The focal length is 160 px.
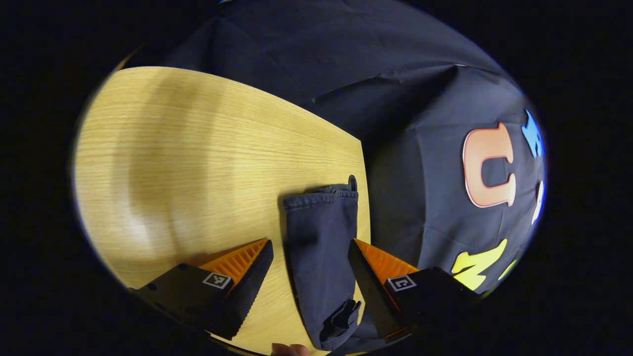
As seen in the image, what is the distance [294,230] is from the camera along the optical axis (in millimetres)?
166

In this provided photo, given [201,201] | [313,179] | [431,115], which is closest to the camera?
[201,201]

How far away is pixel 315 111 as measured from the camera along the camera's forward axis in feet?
2.027

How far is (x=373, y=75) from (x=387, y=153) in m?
0.342

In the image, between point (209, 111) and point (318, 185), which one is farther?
point (318, 185)

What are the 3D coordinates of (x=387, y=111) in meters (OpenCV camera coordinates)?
(0.265, -0.290, 0.488)

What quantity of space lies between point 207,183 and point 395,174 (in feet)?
1.603

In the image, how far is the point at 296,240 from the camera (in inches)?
6.54

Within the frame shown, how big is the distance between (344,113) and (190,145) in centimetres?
59.0

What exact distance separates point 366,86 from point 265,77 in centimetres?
37.3

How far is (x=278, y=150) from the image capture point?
0.603ft

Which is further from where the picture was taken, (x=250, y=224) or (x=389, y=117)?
(x=389, y=117)

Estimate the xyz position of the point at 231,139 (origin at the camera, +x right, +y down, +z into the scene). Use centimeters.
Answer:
(-8.0, -4.5, 13.1)

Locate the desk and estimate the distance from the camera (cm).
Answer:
(198, 163), 10.3 cm

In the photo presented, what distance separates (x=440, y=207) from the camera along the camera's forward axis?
14.73 inches

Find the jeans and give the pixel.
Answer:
(321, 256)

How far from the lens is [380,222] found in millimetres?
498

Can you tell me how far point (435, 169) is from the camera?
1.244 ft

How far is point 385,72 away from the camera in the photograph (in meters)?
0.408
